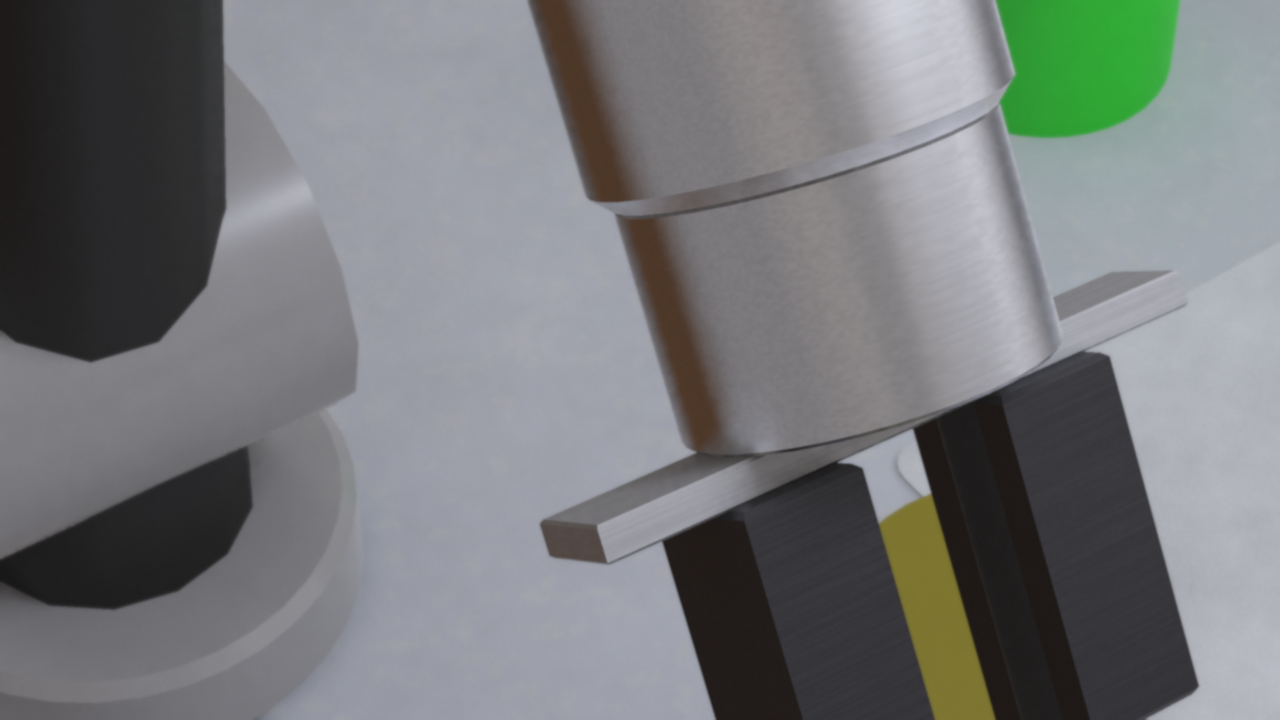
Query: How far from the camera would you say the point at (1206, 439) is?
Result: about 99.7 centimetres
Query: What is the distance between the camera and the point at (856, 604)?
Result: about 47.7 centimetres
Query: What's farther from the viewpoint: the point at (1234, 348) or the point at (124, 386)?
Result: the point at (1234, 348)
Query: Looking at this photo, what's the depth of the point at (159, 543)?
Result: about 90.1 centimetres
Query: need distance the point at (856, 604) to the point at (208, 641)
Result: about 45.6 centimetres
